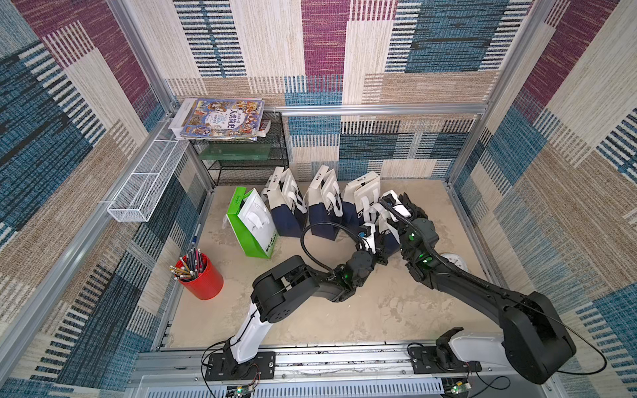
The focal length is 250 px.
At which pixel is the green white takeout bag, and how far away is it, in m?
(250, 220), 0.808 m
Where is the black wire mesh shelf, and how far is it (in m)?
(226, 162), 1.159 m
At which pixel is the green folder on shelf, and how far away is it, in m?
(225, 151), 1.000 m
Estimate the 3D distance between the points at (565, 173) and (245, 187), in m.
0.930
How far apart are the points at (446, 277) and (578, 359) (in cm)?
48.0
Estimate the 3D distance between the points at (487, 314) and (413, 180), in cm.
86.7
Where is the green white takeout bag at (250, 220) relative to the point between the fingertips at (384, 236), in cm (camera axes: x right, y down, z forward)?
-44.6, -5.7, -6.1
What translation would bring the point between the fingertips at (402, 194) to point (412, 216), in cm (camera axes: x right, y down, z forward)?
0.2, 6.5, -8.2
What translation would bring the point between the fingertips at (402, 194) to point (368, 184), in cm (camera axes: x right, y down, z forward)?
-10.1, -3.5, 4.4
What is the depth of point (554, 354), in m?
0.426
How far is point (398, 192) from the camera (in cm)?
120.0
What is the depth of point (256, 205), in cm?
84.9
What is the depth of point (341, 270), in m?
0.760
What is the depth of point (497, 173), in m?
0.951
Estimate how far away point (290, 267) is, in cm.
56.2
